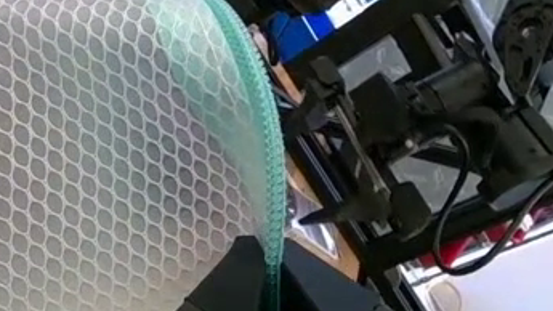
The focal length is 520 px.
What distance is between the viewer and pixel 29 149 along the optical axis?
114 mm

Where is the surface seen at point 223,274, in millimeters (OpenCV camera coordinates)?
(-9, 19, 83)

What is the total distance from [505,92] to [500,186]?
83 millimetres

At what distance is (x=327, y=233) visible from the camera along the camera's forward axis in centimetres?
61.6

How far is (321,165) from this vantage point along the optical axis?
2.215 ft

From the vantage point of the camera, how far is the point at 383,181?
0.497 m

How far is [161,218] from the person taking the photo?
11.5 centimetres

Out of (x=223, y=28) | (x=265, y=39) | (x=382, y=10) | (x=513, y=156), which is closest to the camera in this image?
(x=223, y=28)

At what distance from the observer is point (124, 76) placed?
11.4 centimetres

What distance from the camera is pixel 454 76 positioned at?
1.640 ft

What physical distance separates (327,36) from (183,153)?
0.931m

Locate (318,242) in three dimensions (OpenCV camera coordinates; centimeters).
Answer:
(4.3, 9.6, 57.6)

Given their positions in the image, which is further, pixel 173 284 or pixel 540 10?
pixel 540 10

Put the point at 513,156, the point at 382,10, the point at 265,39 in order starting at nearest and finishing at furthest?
1. the point at 513,156
2. the point at 265,39
3. the point at 382,10

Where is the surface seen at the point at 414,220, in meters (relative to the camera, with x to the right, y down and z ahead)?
(0.125, 0.060, 0.498)

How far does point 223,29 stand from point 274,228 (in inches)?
1.74

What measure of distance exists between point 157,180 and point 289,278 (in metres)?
0.045

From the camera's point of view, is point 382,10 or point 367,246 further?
point 382,10

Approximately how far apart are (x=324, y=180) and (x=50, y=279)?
56.3cm

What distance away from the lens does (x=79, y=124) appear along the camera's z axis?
115mm

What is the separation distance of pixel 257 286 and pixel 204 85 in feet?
0.161

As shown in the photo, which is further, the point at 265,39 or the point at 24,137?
the point at 265,39

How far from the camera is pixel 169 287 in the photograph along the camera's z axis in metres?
0.115
